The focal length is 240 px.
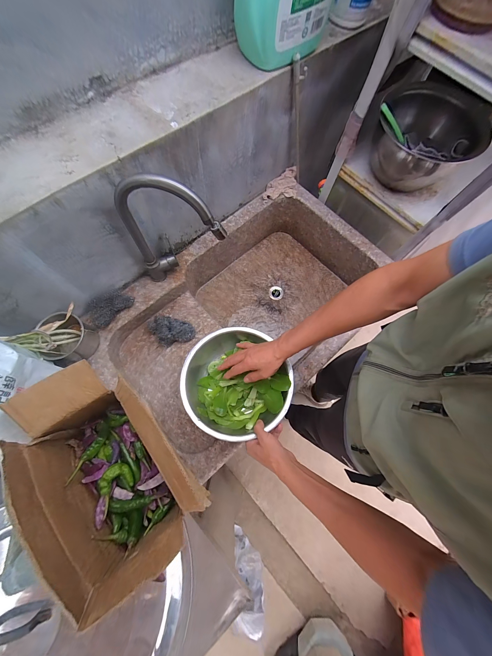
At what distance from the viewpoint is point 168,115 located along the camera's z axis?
470mm

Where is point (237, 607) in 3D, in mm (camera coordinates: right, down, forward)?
(-17, 599, 510)

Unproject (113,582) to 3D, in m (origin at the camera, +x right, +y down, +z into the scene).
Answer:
(-0.183, 0.352, 0.330)

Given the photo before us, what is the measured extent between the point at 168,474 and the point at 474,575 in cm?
37.0

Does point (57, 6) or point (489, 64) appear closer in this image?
point (57, 6)

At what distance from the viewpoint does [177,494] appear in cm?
39.0

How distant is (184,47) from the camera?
1.607ft

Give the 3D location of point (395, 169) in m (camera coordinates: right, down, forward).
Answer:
(0.389, -0.414, 0.622)

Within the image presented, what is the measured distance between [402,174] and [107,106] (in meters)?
0.69

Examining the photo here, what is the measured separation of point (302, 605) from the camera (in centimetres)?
103.1

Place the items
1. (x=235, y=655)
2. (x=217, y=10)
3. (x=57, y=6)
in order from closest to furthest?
1. (x=57, y=6)
2. (x=217, y=10)
3. (x=235, y=655)

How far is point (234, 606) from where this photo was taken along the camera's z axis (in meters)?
0.51

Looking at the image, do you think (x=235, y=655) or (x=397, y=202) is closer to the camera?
(x=397, y=202)

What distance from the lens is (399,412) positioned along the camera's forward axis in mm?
318

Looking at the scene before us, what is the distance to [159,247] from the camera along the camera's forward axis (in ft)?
2.25

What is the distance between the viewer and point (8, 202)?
1.288 ft

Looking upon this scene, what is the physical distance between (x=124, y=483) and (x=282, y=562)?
104.5cm

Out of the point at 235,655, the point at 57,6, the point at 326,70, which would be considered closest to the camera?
the point at 57,6

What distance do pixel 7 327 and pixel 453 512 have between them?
31.22 inches

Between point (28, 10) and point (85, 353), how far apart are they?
60.4 cm

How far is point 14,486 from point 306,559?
1290 millimetres

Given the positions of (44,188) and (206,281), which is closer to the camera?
(44,188)

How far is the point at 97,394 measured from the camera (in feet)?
1.41
